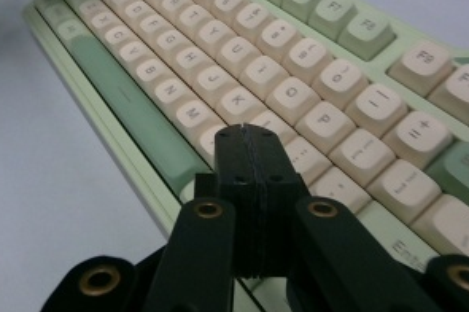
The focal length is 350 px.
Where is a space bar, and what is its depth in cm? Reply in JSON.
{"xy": [167, 150], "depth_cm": 15.1}
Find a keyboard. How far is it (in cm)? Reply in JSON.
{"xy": [199, 39], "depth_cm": 18.2}
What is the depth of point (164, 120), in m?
0.162
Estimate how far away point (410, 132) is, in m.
0.126
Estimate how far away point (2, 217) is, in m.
0.182
